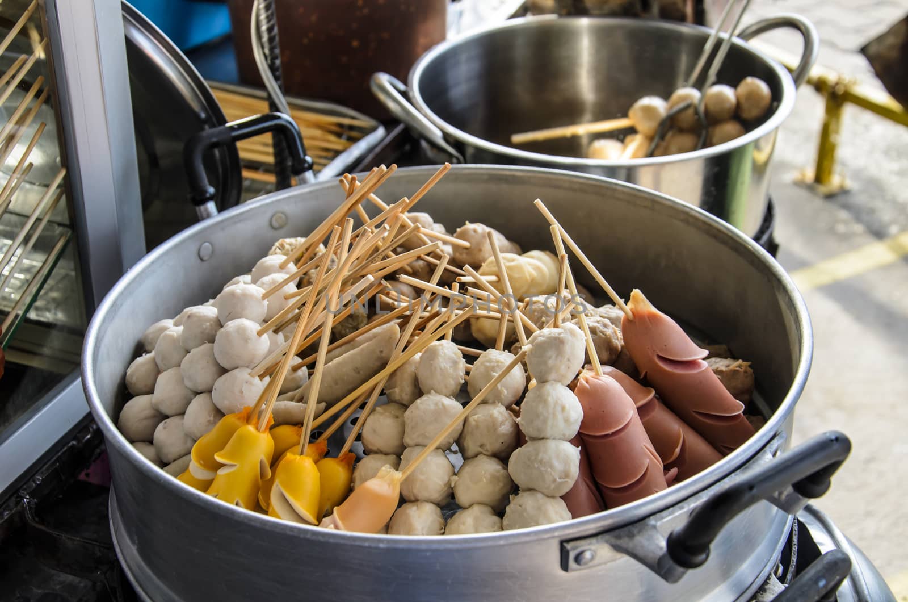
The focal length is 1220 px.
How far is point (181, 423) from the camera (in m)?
0.673
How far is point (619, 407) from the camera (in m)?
0.624
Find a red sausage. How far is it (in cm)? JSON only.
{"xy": [683, 376], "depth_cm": 67.0}
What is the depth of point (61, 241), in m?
0.779
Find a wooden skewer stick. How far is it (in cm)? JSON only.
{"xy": [295, 341], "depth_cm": 62.7}
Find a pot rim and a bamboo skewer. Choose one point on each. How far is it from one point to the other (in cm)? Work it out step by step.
Pot rim: pixel (458, 541), depth ≈ 52.6 cm
Bamboo skewer: pixel (387, 376), depth ≈ 66.4 cm
Difference across the image ≈ 7.3 cm
Depth difference = 66.4 - 52.6 = 13.8 cm
Straight-line distance = √(difference across the image² + depth difference²) = √(7.3² + 13.8²) = 15.6 cm
